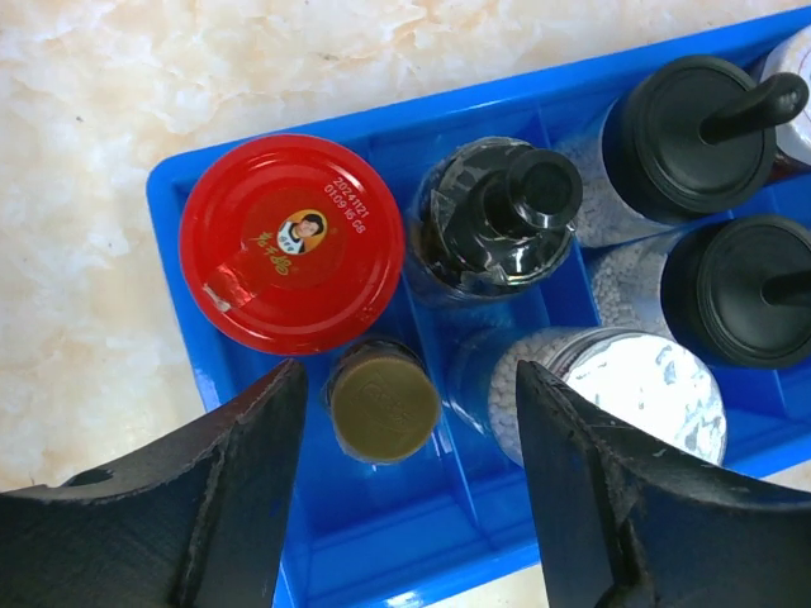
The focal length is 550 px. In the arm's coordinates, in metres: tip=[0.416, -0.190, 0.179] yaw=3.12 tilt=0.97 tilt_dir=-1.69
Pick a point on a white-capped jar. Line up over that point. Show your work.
White-capped jar: at (667, 402)
Spot straight below the gripper: (409, 375)
Error right in the picture ≈ 0.075 m
Error up in the picture ≈ -0.008 m
Picture right, in the arm's axes = (cos(yaw), sin(yaw)) = (cos(3.12), sin(3.12)) = (-1.000, 0.022)
Picture up, in the arm's axes = (-sin(yaw), cos(yaw)) = (-0.022, -1.000)
Move = error right × picture right + error up × picture up = 0.075 × (-1.000, 0.022) + (-0.008) × (-0.022, -1.000) = (-0.075, 0.010) m
Goal = tip + move = (0.416, -0.190) + (-0.075, 0.010) = (0.341, -0.180) m
Distance to move = √((-0.075)² + 0.010²) = 0.076 m
Lined up before the move (within 0.02 m)? 0.076 ≥ 0.02, so no
